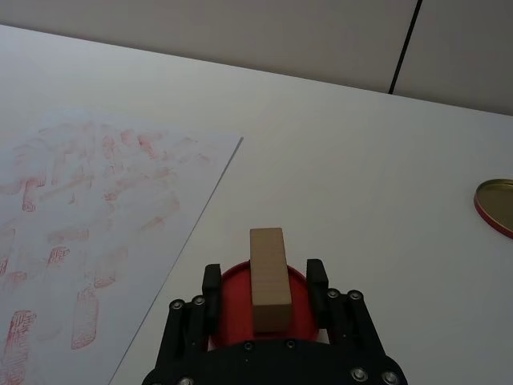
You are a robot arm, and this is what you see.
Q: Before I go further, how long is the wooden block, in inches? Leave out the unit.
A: 2.1
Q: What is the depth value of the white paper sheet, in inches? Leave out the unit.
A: 9.4
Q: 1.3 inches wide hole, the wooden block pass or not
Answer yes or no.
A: Yes.
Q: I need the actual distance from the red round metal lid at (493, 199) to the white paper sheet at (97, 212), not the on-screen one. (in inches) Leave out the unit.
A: 12.1
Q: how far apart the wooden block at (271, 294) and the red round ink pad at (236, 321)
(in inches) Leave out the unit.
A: 1.1
